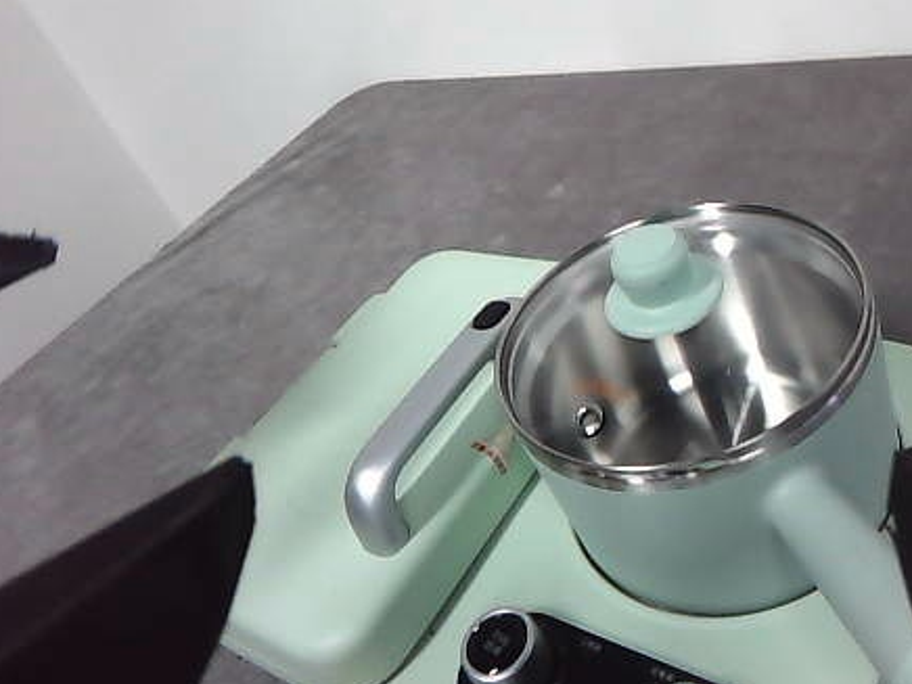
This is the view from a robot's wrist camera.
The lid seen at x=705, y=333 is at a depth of 14.3 inches.
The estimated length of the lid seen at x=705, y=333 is 6.0 inches.
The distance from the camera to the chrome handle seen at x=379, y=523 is 16.2 inches.
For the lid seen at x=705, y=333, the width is 4.1 inches.
